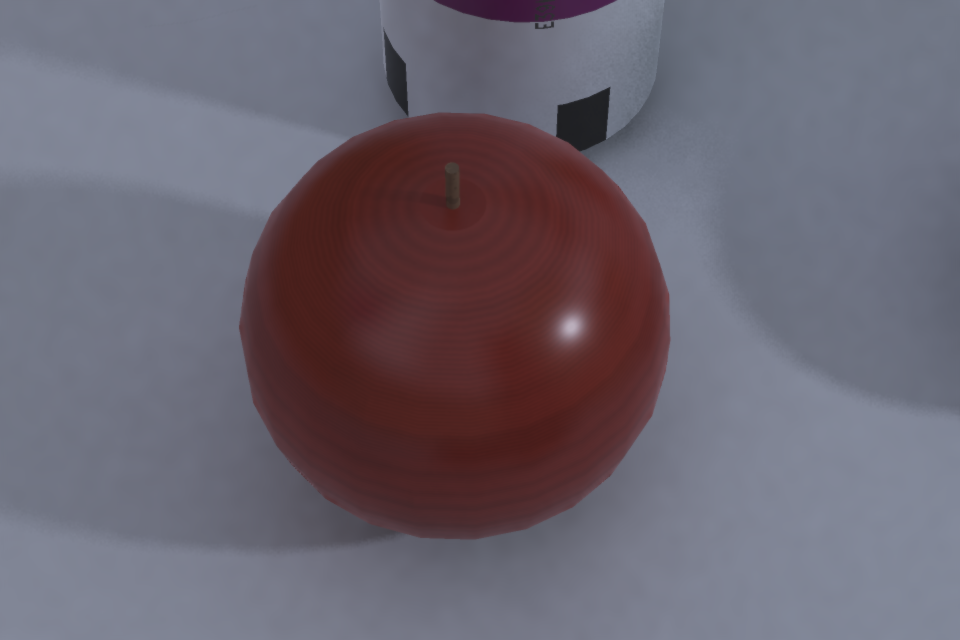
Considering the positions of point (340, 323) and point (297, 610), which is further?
point (297, 610)

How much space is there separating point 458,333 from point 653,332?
0.042m

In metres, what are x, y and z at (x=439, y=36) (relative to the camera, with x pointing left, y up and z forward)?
(0.009, 0.062, 0.411)

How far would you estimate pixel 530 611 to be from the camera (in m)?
0.378

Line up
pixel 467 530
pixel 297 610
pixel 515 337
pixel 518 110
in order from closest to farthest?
1. pixel 515 337
2. pixel 467 530
3. pixel 297 610
4. pixel 518 110

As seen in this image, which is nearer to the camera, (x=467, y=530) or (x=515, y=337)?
(x=515, y=337)

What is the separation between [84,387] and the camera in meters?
0.409

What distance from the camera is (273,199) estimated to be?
0.438m

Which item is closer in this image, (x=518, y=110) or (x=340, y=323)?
(x=340, y=323)

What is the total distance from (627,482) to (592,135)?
0.286ft

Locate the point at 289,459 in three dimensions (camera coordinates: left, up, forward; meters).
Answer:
(0.037, -0.027, 0.362)

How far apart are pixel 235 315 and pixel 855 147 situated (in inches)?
5.96

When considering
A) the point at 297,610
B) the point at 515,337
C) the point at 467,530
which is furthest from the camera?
the point at 297,610

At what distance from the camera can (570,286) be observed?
0.336 metres

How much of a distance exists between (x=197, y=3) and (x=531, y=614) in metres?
0.187

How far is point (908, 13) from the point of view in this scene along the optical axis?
471mm

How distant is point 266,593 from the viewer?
1.249 feet

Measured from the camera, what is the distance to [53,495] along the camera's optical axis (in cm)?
39.4

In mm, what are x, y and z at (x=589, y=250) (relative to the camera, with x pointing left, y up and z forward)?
(-20, 13, 341)

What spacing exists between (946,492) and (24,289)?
0.678ft

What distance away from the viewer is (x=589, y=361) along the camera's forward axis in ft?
1.107

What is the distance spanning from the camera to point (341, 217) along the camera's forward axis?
342 mm

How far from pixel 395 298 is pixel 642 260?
0.050 meters
